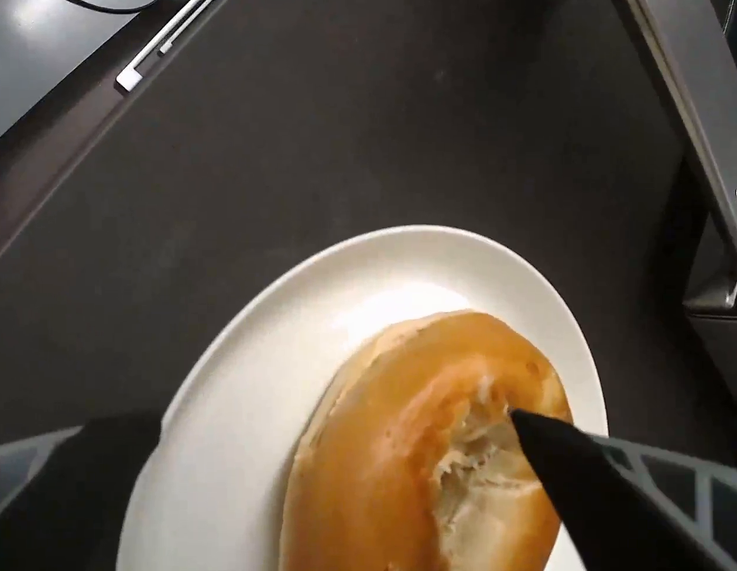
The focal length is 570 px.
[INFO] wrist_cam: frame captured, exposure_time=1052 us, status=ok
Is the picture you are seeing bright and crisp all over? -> No, it looks a little soft, with a dark surface and a bright glare on the plate.
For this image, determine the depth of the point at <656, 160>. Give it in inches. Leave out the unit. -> 11.0
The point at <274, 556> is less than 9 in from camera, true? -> yes
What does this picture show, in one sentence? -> It shows a golden-brown bagel on a white plate on a dark surface, with a gripper's fingers at the lower edges.
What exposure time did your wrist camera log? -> The logged exposure time is 1052 us.
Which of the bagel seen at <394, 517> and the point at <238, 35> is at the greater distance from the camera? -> point at <238, 35>
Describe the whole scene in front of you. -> A bagel sits on a white plate on a dark surface, with dark gripper fingers reaching in from the bottom corners. A thin white object lies near the top left beside a grey surface, and a grey metallic structure runs down the right side.
